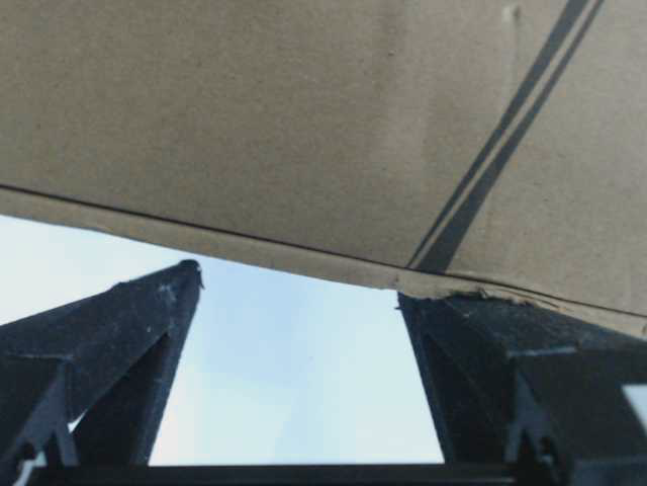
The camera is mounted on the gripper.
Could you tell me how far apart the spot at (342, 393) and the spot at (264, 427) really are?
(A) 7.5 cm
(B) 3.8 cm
(B) 3.8 cm

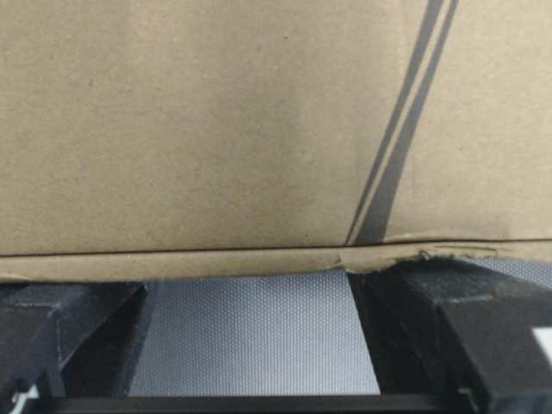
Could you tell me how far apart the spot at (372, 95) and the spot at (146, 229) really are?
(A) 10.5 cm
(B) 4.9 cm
(B) 4.9 cm

